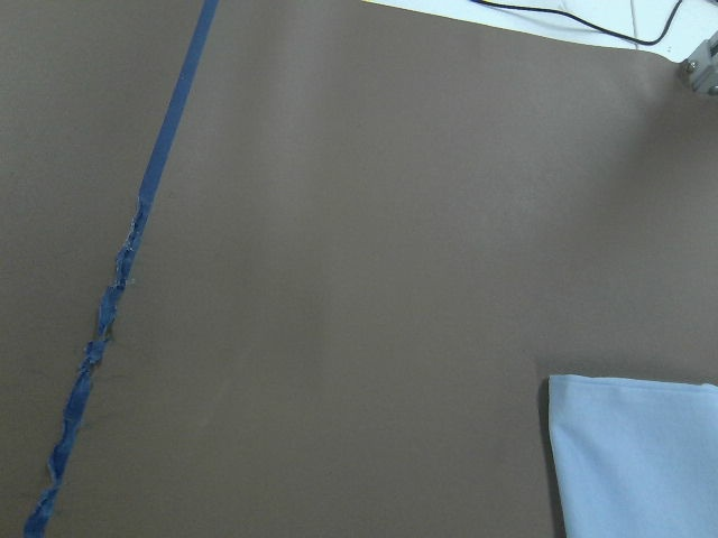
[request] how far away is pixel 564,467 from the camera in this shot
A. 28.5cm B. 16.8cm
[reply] A.
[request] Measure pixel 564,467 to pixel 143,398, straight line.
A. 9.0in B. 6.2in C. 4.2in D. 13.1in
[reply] A.
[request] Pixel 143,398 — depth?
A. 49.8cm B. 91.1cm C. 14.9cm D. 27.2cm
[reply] D.
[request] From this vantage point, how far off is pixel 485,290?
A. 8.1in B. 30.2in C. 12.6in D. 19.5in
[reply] C.
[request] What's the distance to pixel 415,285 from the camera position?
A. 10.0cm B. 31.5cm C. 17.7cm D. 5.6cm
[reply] B.
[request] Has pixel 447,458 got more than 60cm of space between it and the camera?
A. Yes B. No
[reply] B.
